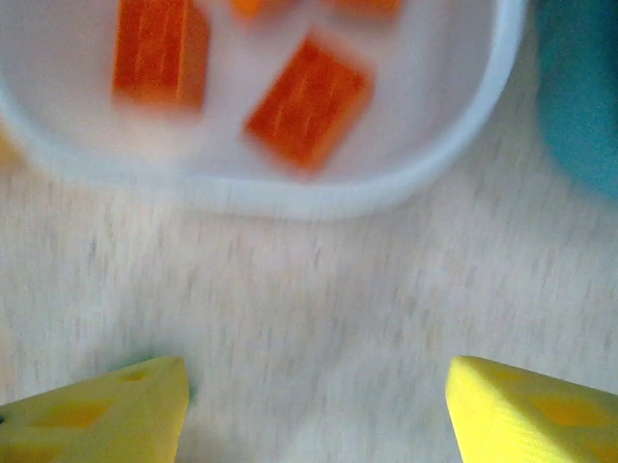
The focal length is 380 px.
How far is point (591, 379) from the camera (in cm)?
14.8
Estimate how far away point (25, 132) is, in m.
0.118
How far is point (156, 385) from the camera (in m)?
0.077
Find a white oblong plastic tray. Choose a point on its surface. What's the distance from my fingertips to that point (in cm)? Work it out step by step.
Where the fingertips would meet: pixel (316, 375), depth ~ 9.3 cm
White oblong plastic tray: pixel (445, 58), depth ~ 14.9 cm
Ahead = object depth - fingertip depth = 14.9 - 9.3 = 5.6 cm
Right of the fingertips ~ 5.2 cm
Down from the fingertips ~ -10.5 cm
Total distance = sqrt(ahead**2 + right**2 + down**2) = sqrt(5.6**2 + 5.2**2 + (-10.5)**2) = 13.0 cm
